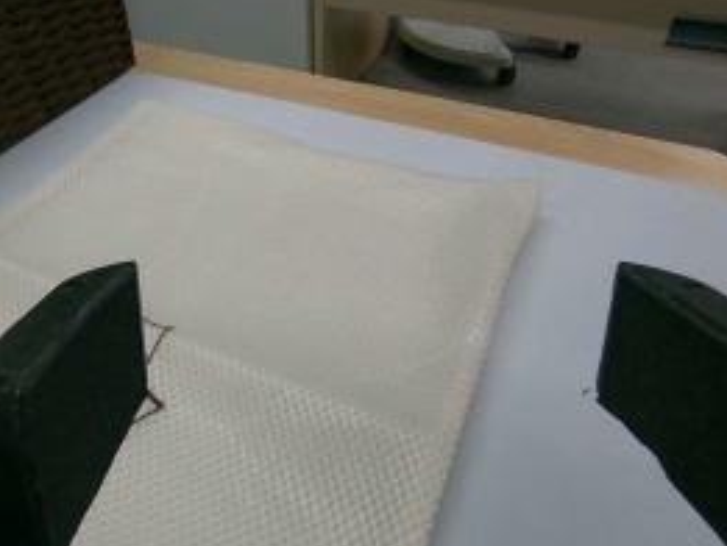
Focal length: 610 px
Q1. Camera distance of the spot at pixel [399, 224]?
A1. Approx. 32.9 centimetres.

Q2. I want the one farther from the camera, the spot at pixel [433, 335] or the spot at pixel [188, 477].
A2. The spot at pixel [433, 335].

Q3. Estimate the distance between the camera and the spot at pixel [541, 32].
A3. Approx. 128.0 centimetres.

